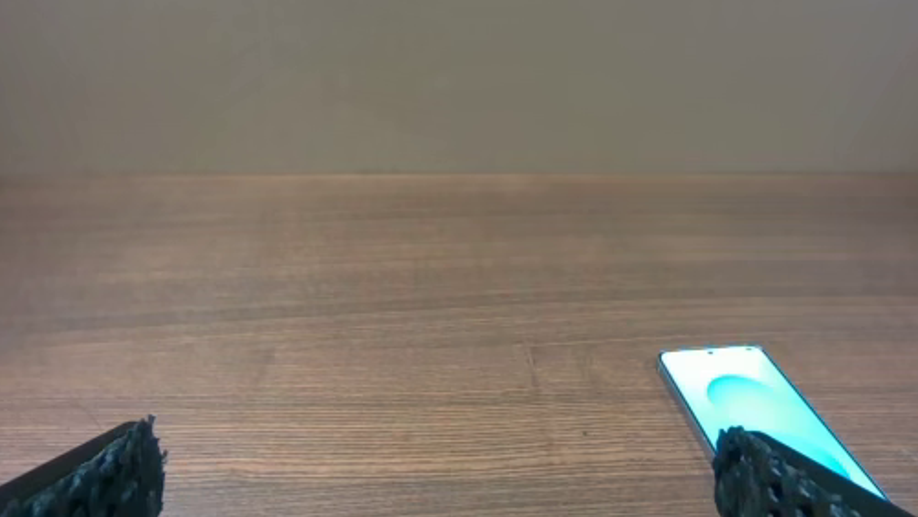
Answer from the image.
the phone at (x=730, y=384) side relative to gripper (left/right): right
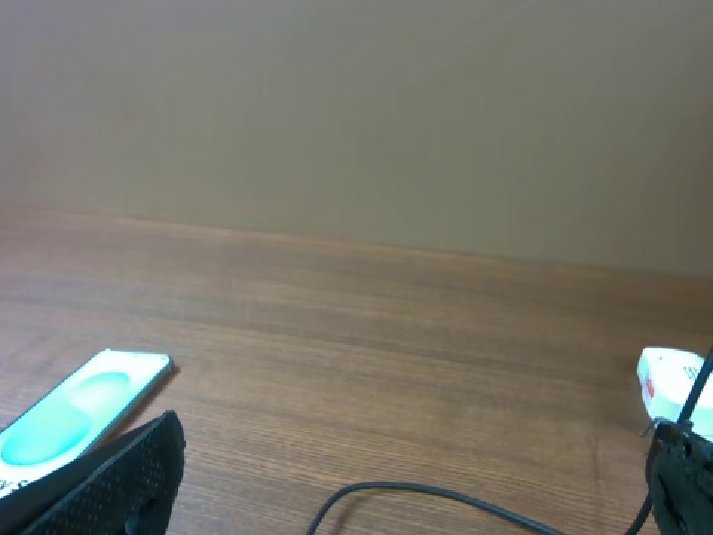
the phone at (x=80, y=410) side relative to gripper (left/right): left
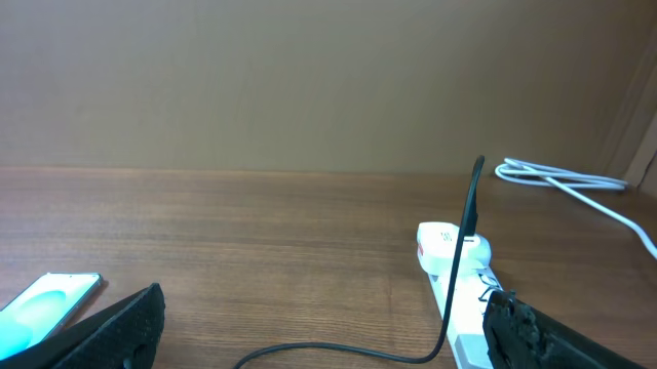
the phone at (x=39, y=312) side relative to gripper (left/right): left
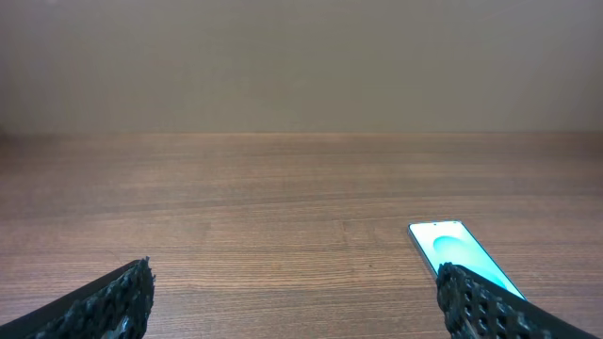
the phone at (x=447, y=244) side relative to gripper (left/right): right
